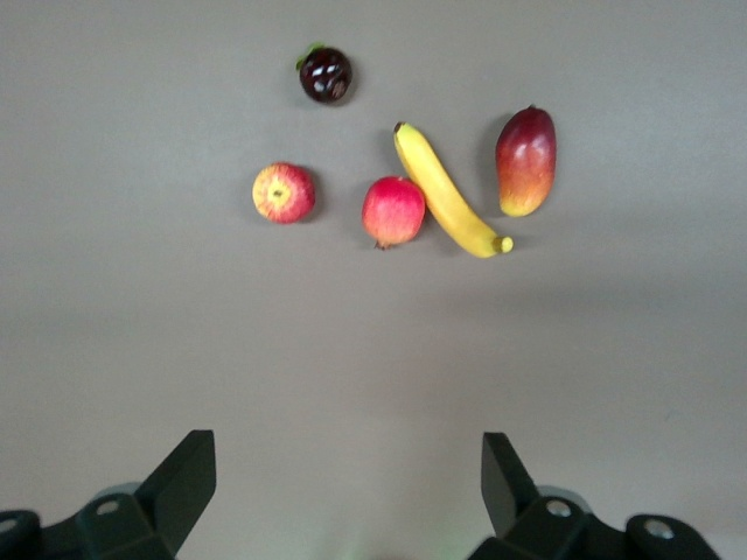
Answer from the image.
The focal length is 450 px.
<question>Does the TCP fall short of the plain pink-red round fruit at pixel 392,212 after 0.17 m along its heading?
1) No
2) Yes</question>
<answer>2</answer>
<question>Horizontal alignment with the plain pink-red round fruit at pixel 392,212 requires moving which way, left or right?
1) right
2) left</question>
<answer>1</answer>
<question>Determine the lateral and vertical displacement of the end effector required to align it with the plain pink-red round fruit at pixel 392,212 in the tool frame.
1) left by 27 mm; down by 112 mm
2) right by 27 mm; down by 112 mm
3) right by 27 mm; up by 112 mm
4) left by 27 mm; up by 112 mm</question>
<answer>3</answer>
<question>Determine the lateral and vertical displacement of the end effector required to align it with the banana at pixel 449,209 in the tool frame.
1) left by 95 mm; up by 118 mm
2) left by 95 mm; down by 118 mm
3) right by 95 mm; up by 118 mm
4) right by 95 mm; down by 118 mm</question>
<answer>3</answer>
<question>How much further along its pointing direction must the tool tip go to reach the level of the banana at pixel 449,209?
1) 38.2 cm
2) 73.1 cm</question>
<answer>1</answer>
